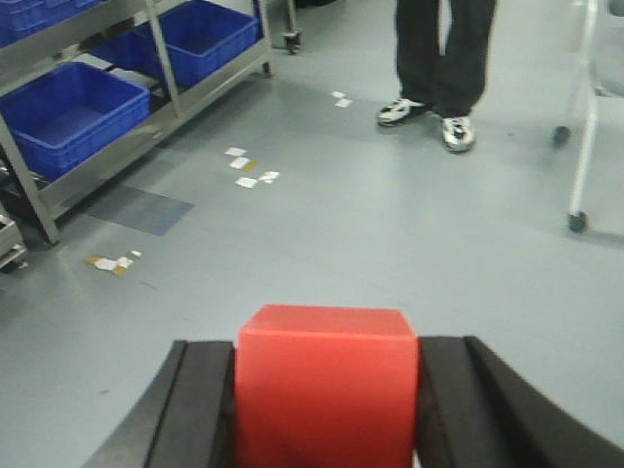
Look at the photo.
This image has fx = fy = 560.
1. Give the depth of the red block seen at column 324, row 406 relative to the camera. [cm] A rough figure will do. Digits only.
10
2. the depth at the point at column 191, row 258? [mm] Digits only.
1616
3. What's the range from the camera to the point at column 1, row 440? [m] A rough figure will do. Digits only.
1.26
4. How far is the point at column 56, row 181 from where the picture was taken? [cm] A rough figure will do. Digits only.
164
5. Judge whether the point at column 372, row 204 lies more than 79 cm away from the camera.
Yes.
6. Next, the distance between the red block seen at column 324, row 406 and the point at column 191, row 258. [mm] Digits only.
1558
